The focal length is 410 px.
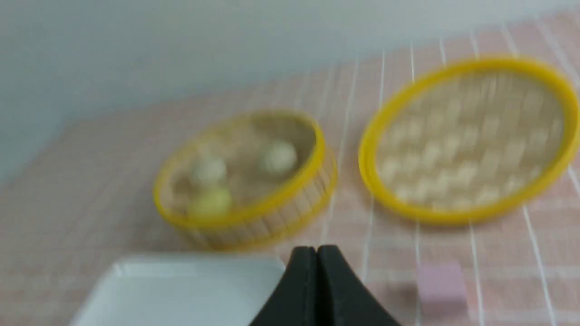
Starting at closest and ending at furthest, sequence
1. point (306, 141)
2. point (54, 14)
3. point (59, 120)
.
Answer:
1. point (306, 141)
2. point (54, 14)
3. point (59, 120)

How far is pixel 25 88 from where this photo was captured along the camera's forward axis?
37.02 inches

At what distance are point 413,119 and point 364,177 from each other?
0.098 metres

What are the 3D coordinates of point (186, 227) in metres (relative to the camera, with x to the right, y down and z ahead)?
(-0.122, 0.062, 0.447)

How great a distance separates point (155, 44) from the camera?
2.546ft

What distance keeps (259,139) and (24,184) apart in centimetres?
55.1

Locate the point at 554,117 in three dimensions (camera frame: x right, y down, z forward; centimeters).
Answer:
(23.6, -4.9, 38.2)

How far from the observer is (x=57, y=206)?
699mm

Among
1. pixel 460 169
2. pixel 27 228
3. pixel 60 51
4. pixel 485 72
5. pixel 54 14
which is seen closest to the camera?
pixel 460 169

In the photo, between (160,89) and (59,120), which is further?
(59,120)

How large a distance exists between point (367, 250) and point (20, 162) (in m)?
0.869

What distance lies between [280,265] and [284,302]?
1.053 feet

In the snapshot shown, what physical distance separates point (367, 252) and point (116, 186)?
462 millimetres

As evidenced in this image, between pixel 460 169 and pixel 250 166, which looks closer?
pixel 460 169

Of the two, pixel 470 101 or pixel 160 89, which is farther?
pixel 160 89

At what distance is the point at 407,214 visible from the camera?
0.410 m

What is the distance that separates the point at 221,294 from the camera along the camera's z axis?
0.424 metres

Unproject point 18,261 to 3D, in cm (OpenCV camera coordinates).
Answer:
(-41.4, 13.5, 60.9)

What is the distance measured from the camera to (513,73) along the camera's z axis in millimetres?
436

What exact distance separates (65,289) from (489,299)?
48.7 centimetres

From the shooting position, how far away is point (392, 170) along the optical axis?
46.9cm

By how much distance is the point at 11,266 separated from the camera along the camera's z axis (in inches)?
23.83

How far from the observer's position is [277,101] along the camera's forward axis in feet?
2.337
